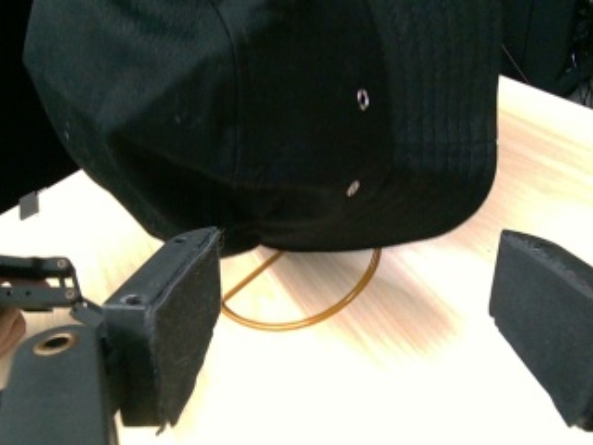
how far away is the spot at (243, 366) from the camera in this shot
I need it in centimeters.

30.3 centimeters

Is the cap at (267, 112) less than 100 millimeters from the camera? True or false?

false

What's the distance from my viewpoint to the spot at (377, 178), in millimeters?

201 millimeters

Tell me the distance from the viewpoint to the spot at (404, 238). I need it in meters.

0.267 meters

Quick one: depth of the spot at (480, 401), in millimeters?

243 millimeters

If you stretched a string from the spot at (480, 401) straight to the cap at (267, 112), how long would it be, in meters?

0.217 meters

